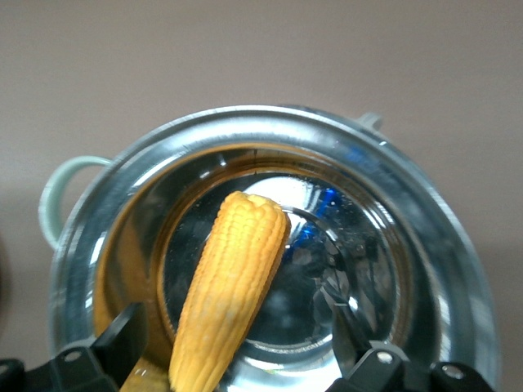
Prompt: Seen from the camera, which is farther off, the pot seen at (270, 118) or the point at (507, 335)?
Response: point at (507, 335)

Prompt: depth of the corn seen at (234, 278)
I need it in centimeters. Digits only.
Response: 19.0

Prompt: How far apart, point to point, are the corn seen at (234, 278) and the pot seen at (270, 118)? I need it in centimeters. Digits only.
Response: 9.6

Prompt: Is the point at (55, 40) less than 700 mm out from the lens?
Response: Yes.

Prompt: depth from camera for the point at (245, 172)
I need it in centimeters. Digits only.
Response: 22.0

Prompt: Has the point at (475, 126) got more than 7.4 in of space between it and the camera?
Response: Yes.

